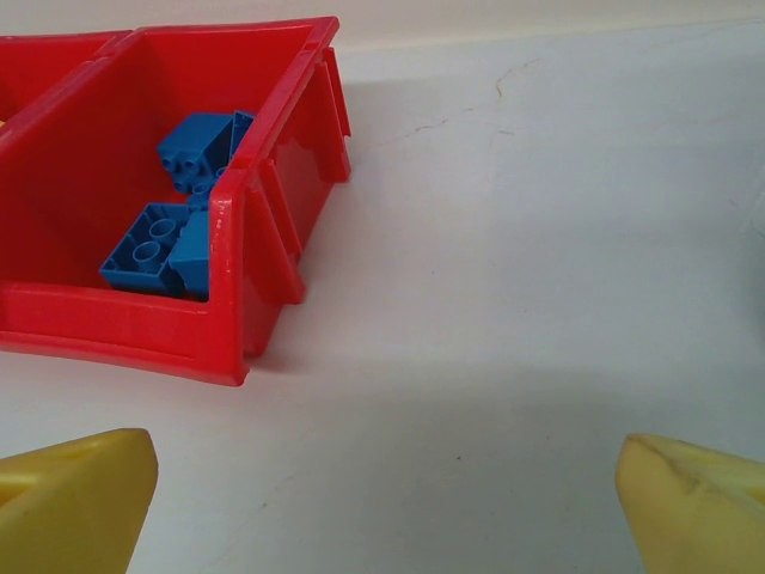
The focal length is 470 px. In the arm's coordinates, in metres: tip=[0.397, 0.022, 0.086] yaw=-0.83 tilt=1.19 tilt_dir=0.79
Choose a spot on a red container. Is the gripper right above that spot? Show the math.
Red container: pixel (144, 329)
Spot straight below the gripper: (413, 543)
Offset right in the image ≈ -0.090 m
Offset up in the image ≈ 0.060 m
Image right, in the arm's axes = (cos(yaw), sin(yaw)) = (cos(-0.83), sin(-0.83)) = (0.675, -0.738)
Image up, in the arm's axes = (-sin(yaw), cos(yaw)) = (0.738, 0.675)
Move = offset right · image right + offset up · image up = -0.090 · (0.675, -0.738) + 0.060 · (0.738, 0.675) = (-0.016, 0.107) m
Goal = tip + move = (0.397, 0.022) + (-0.016, 0.107) = (0.381, 0.129) m
Distance to move = √((-0.016)² + 0.107²) = 0.108 m
Lined up (within 0.02 m)? 0.108 ≥ 0.02, so no
